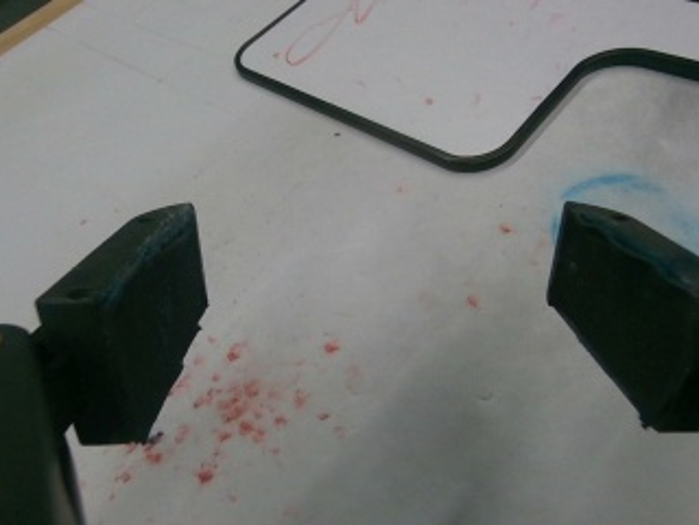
Is pixel x=243, y=425 nearer to the camera than pixel x=57, y=97, or the other way round?

pixel x=243, y=425

Which object has the greater depth, pixel x=490, y=103 or pixel x=606, y=381?

pixel x=490, y=103

Judge whether pixel x=413, y=200 lies more than 40 centimetres away from the camera.

no

depth from camera for pixel x=254, y=287

16.7 centimetres

